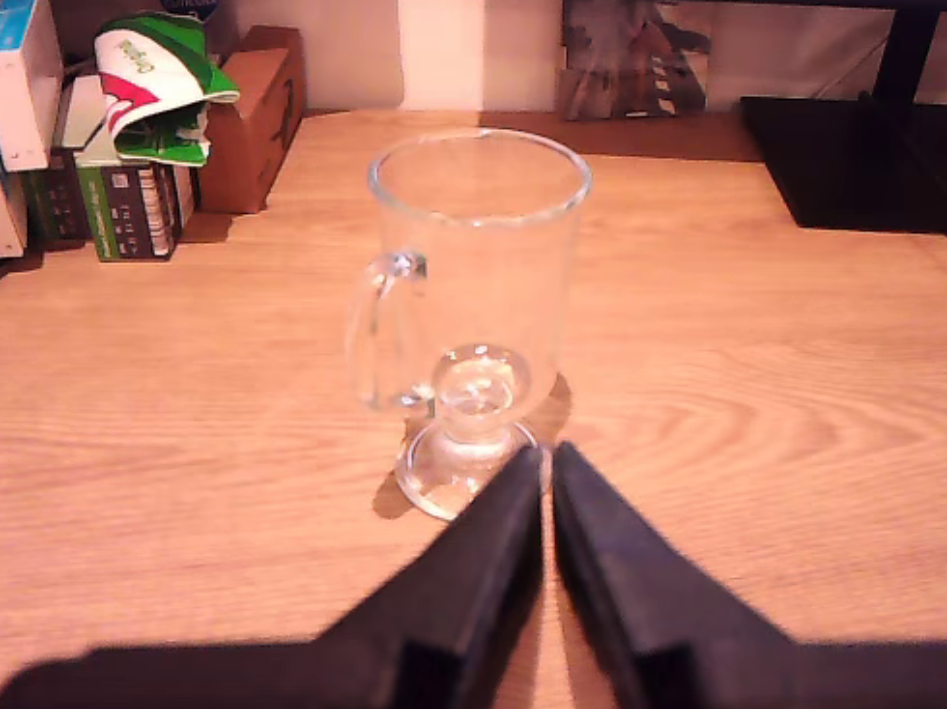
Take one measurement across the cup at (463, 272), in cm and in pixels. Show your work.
Physical size: about 12.5 cm
Endpoints: (422, 509), (488, 130)
Size in the image = sqrt((488 - 422)^2 + (509 - 130)^2) = 385 px
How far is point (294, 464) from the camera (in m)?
0.30
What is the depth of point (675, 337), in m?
0.38
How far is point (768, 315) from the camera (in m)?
0.40
